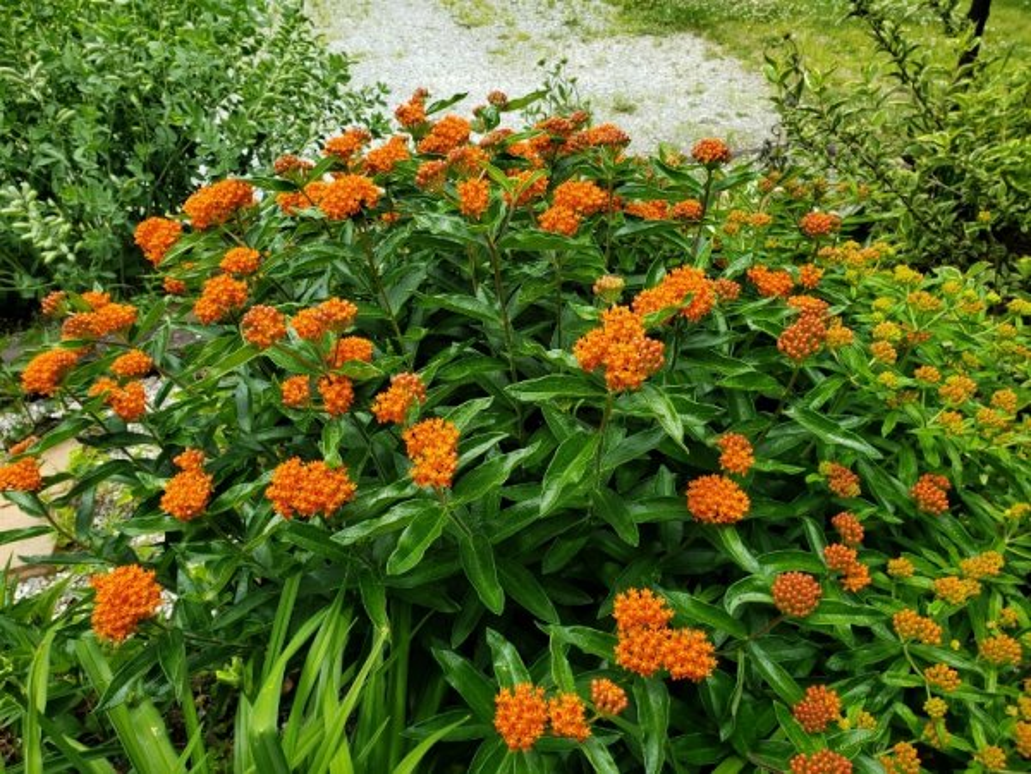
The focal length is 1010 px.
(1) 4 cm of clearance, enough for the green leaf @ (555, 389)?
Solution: yes
